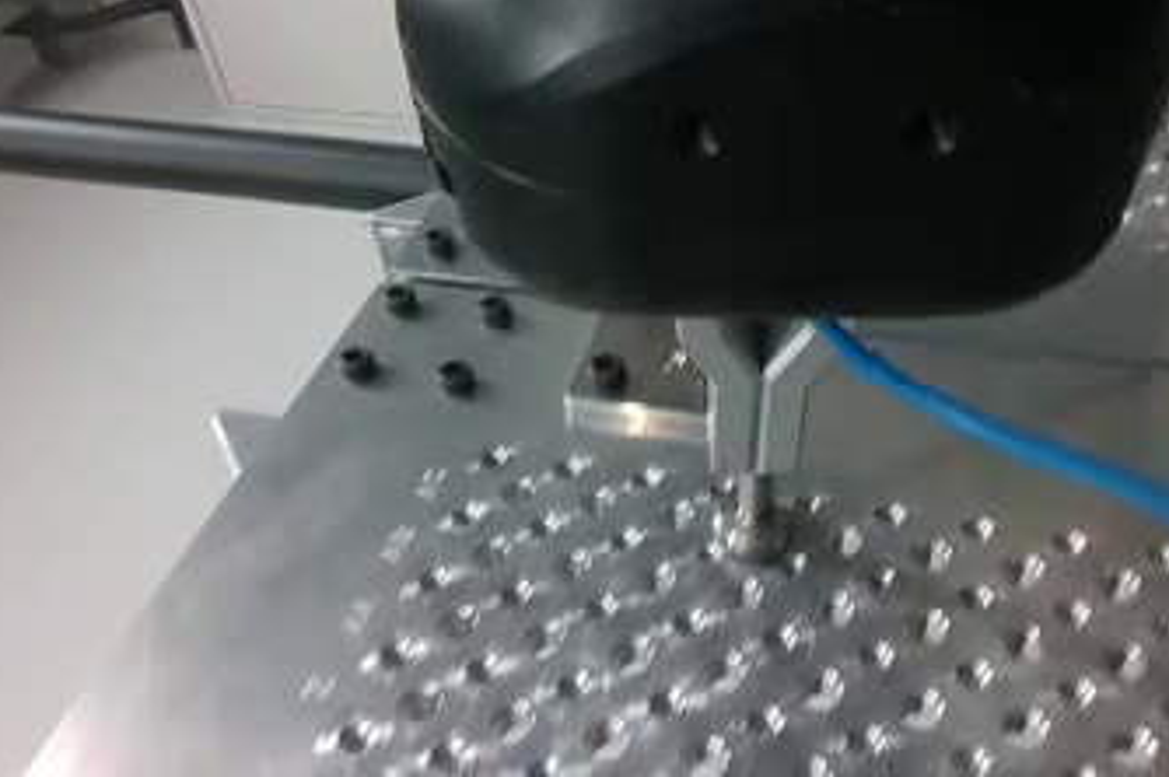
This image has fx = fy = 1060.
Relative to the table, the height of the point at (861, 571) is 0.0 cm.
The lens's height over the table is 19.6 cm.
